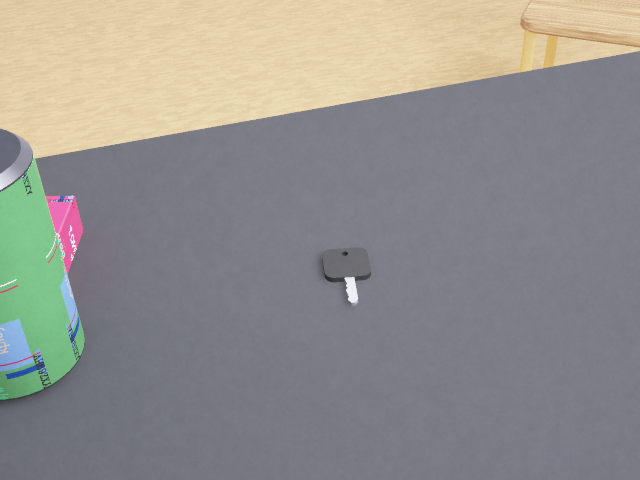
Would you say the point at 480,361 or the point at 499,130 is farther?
the point at 499,130

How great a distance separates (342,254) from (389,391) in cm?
11.0

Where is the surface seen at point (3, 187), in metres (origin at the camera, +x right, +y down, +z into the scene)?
(-0.132, -0.022, 0.337)

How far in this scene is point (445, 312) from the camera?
0.443m

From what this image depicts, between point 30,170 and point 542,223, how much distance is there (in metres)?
0.308

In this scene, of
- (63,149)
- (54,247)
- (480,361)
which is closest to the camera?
(54,247)

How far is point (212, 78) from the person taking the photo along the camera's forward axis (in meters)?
2.678

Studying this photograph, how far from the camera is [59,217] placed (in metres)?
0.477

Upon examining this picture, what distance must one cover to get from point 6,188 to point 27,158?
21 millimetres

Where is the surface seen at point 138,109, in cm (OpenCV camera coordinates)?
(-56.6, -40.7, 251.6)

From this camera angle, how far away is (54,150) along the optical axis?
7.638 ft

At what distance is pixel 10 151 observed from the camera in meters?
0.353

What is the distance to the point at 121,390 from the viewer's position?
403 mm

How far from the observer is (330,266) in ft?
1.549

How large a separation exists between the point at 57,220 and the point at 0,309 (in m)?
0.120

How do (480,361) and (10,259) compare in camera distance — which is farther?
(480,361)

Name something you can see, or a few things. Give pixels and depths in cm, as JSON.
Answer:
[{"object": "key", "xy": [347, 268], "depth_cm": 47.0}]

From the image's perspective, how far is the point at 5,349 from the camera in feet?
1.234
